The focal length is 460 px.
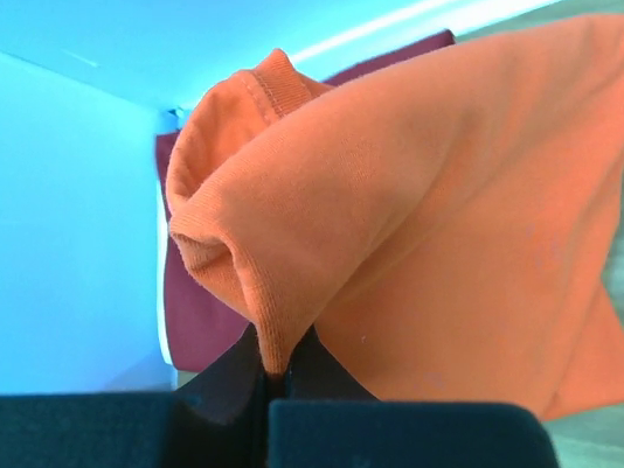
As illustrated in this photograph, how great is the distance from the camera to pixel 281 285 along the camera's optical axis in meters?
0.101

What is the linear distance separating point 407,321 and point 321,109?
0.284 ft

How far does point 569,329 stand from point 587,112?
0.333ft

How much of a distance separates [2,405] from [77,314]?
46.8cm

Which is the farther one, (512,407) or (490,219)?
(490,219)

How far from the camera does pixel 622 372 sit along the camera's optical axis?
0.230m

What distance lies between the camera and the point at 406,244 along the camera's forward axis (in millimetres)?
167

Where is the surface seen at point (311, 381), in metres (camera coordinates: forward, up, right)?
(0.083, -0.027, 0.000)

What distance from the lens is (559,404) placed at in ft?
0.763

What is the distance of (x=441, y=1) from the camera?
32.9 cm

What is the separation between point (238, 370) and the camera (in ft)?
0.293

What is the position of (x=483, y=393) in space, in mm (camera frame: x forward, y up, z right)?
(193, -69, 73)

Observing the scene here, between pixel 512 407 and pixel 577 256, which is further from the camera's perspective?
pixel 577 256

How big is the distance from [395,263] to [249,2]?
261 mm

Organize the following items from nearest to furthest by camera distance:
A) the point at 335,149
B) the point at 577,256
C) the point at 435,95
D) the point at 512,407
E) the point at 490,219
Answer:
the point at 512,407, the point at 335,149, the point at 435,95, the point at 490,219, the point at 577,256

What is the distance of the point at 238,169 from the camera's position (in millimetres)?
110

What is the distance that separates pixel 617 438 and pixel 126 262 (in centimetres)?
45.2

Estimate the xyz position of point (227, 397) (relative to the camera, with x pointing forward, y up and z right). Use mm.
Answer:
(74, -27, -14)

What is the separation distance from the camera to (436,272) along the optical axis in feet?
0.584

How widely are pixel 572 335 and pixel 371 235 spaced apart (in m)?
0.155

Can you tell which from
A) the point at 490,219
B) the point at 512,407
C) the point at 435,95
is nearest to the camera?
the point at 512,407

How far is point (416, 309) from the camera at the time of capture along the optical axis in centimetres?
17.3

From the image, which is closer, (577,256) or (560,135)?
(560,135)
